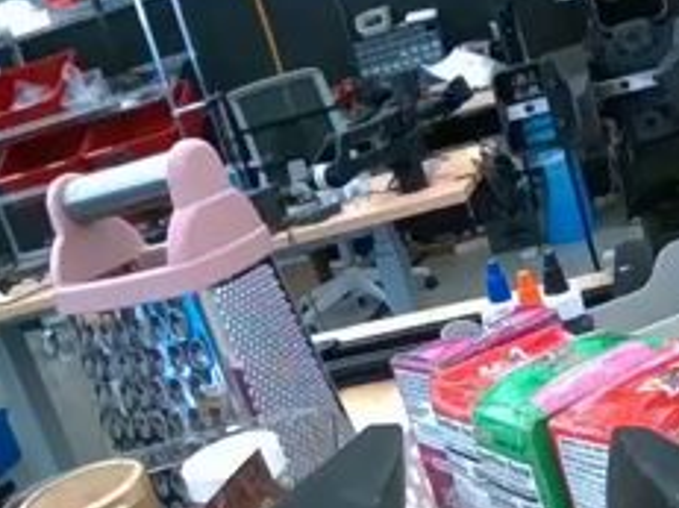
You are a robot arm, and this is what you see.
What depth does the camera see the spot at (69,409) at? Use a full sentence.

From the lens, the spot at (69,409) is about 3.7 meters away.

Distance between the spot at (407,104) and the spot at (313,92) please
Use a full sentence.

A string stretched from the spot at (407,104) to the spot at (313,92) would measure 1.8 meters.

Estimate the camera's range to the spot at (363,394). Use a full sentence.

Measured from the camera, the spot at (363,394) is 0.8 meters away.

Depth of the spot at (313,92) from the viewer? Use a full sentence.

The estimated depth of the spot at (313,92) from the camera is 4.1 meters.

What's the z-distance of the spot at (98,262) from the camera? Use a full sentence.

The distance from the camera to the spot at (98,262) is 0.5 meters.

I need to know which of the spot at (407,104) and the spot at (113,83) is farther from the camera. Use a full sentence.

Depth comparison of the spot at (407,104) and the spot at (113,83): the farther is the spot at (113,83).

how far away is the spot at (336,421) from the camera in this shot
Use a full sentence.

The spot at (336,421) appears at a camera distance of 0.5 meters.

